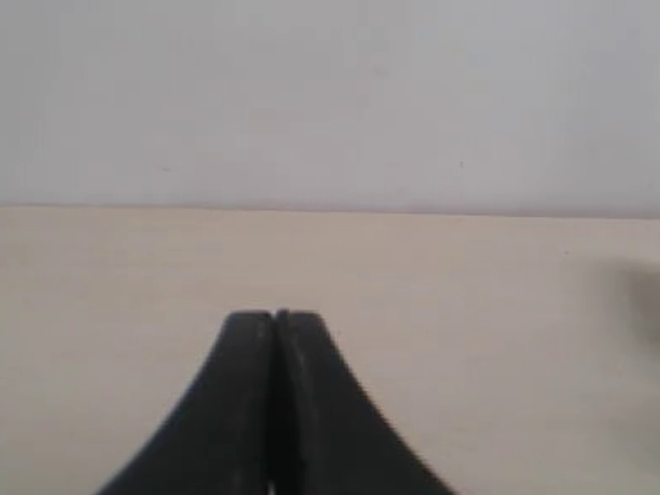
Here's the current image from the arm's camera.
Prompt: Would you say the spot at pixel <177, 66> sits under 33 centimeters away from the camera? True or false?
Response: false

